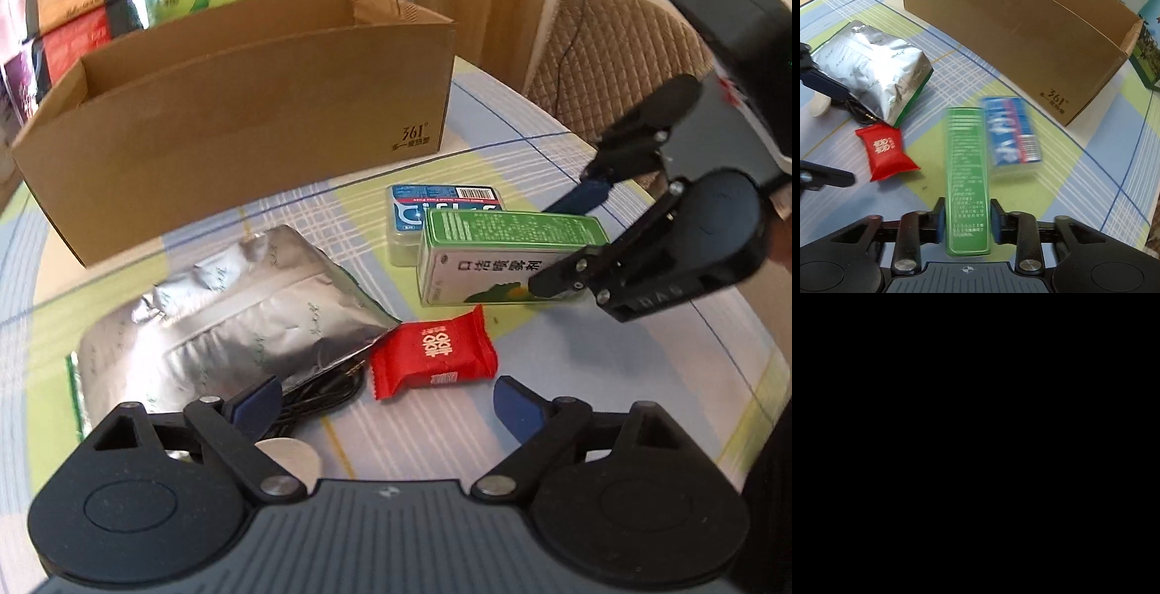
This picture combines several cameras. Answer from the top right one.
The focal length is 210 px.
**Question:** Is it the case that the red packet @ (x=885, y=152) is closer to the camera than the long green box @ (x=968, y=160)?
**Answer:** No.

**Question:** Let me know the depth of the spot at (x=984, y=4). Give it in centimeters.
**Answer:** 20.2 cm, roughly.

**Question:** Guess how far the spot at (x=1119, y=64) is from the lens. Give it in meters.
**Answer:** The camera is 0.148 m from the spot at (x=1119, y=64).

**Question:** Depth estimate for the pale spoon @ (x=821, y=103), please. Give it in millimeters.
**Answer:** Somewhere near 177 mm.

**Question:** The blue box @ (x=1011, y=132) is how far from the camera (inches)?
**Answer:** Around 7.6 in.

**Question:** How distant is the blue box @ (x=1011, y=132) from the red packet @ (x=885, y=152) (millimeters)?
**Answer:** It comes to 113 mm.

